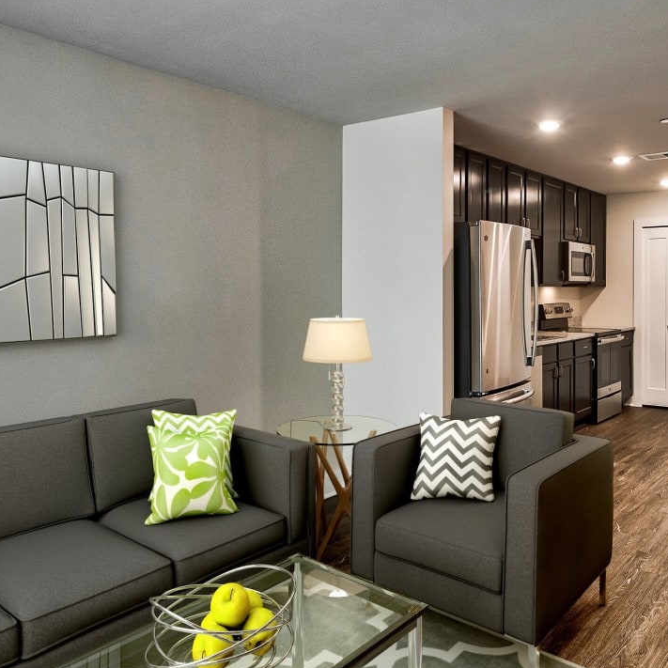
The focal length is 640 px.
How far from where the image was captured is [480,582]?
7.37 ft

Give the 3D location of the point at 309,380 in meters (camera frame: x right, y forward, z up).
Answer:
(-0.16, 4.15, -0.31)

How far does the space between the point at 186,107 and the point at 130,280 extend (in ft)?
3.21

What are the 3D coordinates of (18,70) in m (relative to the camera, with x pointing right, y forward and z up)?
(-1.34, 2.75, 1.12)

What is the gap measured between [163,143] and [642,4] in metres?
2.27

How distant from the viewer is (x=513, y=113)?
3888 millimetres

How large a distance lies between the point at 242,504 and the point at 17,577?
98 cm

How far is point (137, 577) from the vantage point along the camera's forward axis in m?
2.18

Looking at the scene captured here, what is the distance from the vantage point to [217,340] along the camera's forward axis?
11.8 ft

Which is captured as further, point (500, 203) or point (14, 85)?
point (500, 203)

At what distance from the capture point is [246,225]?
3.72 m

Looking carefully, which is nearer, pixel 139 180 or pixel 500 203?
pixel 139 180

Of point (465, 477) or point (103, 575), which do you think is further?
point (465, 477)

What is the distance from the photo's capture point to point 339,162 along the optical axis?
170 inches

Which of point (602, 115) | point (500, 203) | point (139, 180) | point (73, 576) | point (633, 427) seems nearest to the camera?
point (73, 576)

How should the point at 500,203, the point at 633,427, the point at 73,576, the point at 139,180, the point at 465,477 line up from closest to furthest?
1. the point at 73,576
2. the point at 465,477
3. the point at 139,180
4. the point at 500,203
5. the point at 633,427

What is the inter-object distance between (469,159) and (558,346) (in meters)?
1.95

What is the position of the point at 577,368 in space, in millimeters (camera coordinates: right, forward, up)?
(2299, 5927, -328)

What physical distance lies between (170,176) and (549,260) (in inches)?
152

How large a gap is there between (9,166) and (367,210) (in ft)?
7.20

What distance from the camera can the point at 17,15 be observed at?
8.49 feet

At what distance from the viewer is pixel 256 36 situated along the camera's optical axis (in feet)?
9.09

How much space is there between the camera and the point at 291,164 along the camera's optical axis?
3.97 meters
